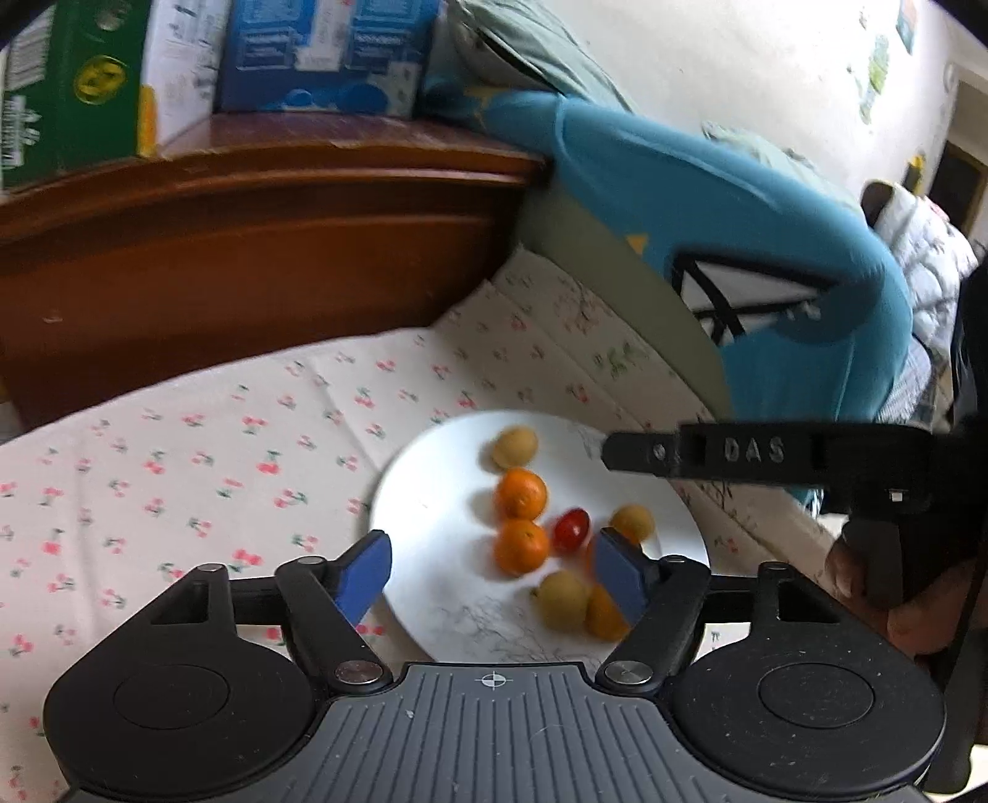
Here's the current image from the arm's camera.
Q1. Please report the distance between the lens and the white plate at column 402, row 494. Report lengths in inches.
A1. I'd estimate 10.0 inches.

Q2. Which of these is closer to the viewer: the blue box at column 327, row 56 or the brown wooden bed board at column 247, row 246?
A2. Closer: the brown wooden bed board

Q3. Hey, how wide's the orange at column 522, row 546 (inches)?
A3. 1.1 inches wide.

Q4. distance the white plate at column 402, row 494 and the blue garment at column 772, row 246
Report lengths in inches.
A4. Estimated: 9.9 inches.

